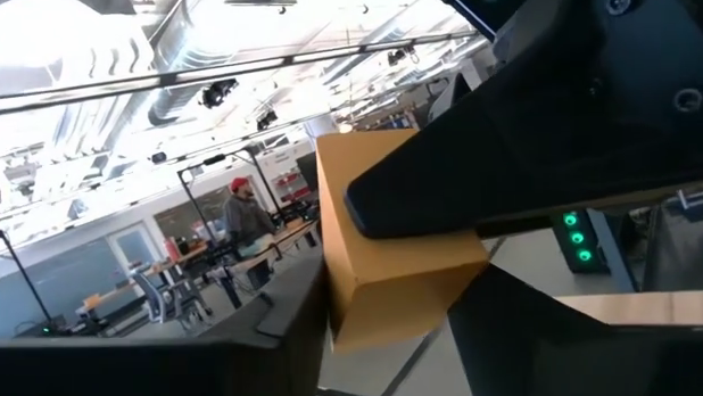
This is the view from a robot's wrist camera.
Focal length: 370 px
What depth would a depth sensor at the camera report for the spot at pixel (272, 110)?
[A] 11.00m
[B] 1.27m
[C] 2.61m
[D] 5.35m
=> D
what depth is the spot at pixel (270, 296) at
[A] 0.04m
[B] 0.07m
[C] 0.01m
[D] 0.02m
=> B
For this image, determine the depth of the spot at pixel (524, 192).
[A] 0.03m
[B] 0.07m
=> B
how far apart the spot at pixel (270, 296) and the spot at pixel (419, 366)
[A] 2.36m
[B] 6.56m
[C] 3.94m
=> A
